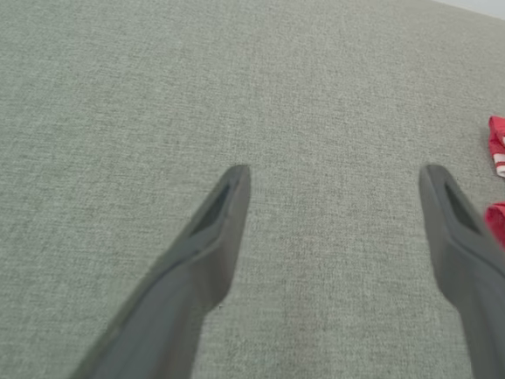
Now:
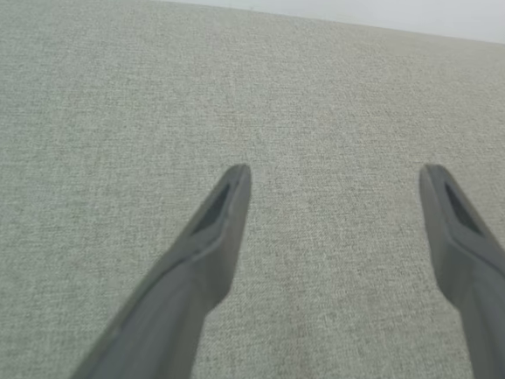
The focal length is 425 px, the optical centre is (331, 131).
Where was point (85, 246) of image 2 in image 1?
[247, 98]
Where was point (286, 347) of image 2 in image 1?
[376, 181]
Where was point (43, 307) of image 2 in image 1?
[223, 125]
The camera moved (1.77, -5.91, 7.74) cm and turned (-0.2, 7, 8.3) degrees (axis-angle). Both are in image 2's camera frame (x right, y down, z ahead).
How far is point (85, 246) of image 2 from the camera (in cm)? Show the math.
In image 1: (247, 98)
Lens distortion: small
With the camera's turn undone = (247, 98) rotated by (0.2, -7, -8.3) degrees = (187, 112)
Shift in y = 112 - 246 = -134 px
Pixels from centre = 112 - 131 = -19 px
Depth = (focal length × move down - pixels from centre × move ahead) / shift = (425 × (-5.91) - (-19) × 7.74) / (-134) = (-2511.75 - (-147.06)) / (-134) = -2364.69 / (-134) = 17.6 cm
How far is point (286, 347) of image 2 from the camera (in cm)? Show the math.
In image 1: (376, 181)
Lens distortion: small
With the camera's turn undone = (376, 181) rotated by (0.2, -7, -8.3) degrees = (331, 176)
Shift in y = 176 - 347 = -171 px
Pixels from centre = 176 - 131 = 45 px
Depth = (focal length × move down - pixels from centre × move ahead) / shift = (425 × (-5.91) - 45 × 7.74) / (-171) = (-2511.75 - 348.3) / (-171) = -2860.05 / (-171) = 16.7 cm
